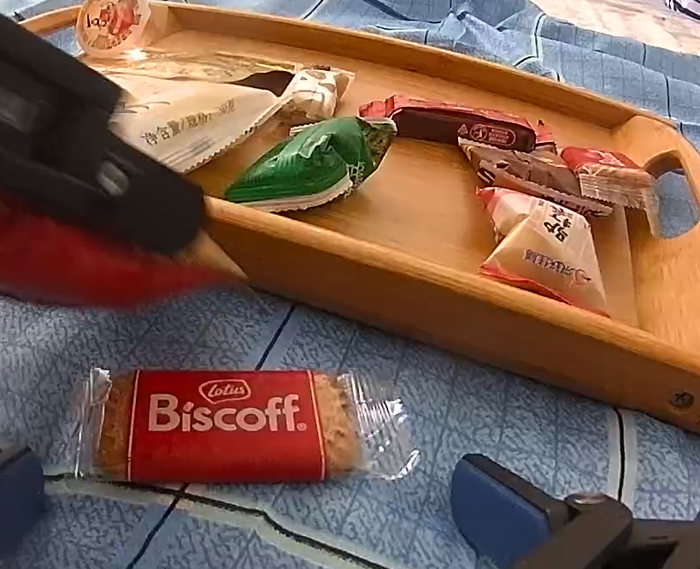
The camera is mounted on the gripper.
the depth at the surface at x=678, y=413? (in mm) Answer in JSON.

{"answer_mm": 172}

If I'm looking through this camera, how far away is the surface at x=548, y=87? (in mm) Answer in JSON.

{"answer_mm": 367}

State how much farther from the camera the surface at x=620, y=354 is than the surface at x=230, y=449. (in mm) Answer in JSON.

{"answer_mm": 28}

